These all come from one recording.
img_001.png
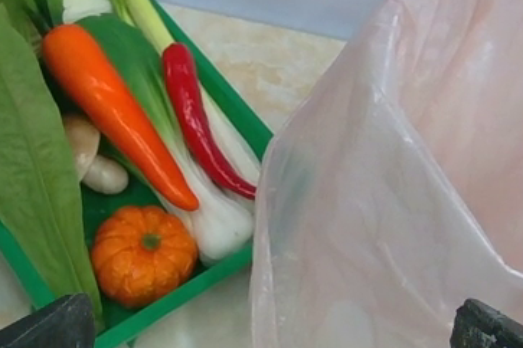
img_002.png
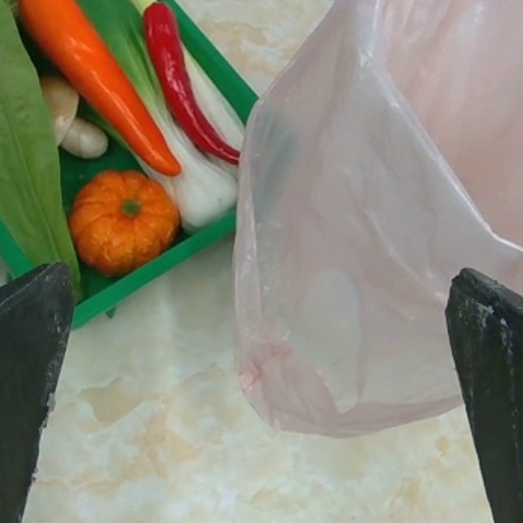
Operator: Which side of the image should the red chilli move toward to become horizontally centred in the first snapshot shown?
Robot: right
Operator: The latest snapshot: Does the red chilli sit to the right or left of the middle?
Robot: left
